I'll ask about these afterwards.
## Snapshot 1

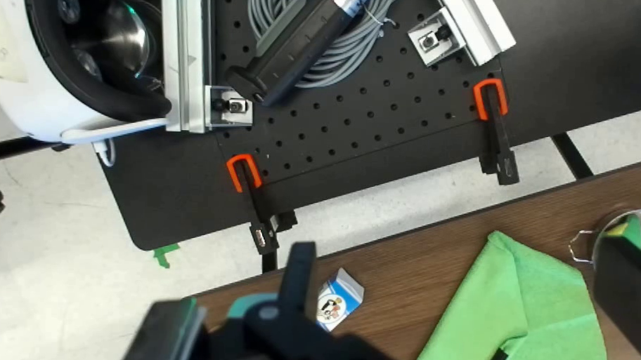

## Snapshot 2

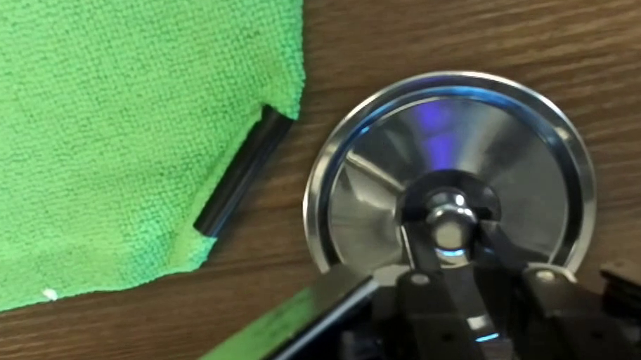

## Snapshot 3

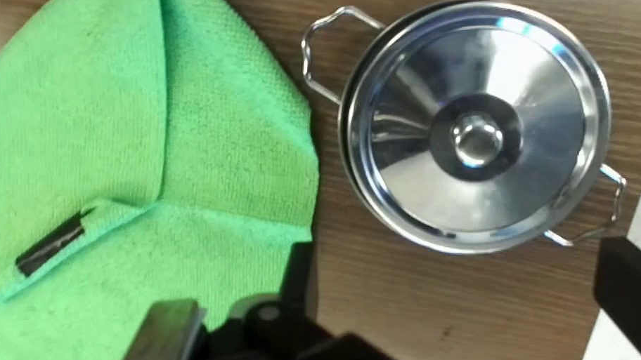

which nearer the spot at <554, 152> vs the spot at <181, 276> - The spot at <554, 152>.
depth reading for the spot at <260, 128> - 25.6cm.
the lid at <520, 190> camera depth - 22.4cm.
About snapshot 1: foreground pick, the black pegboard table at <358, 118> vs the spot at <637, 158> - The black pegboard table at <358, 118>.
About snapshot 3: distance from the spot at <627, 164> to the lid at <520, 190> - 5.4cm.
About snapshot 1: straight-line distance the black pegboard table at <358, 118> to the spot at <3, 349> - 156.6cm.
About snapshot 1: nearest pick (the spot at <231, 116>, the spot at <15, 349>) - The spot at <231, 116>.
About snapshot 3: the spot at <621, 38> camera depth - 21.7cm.
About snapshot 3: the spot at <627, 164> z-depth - 22.7cm.
